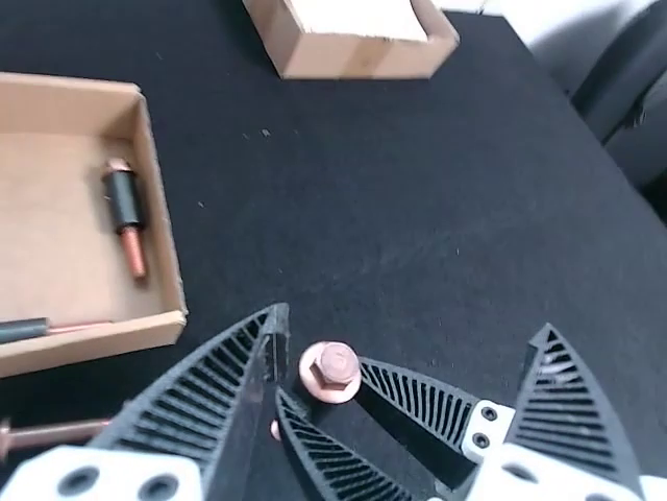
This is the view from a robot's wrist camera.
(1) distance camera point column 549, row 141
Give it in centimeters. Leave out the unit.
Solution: 54.2
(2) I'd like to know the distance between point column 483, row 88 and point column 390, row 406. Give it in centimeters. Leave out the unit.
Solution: 47.4
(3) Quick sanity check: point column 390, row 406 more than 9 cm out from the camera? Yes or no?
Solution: Yes
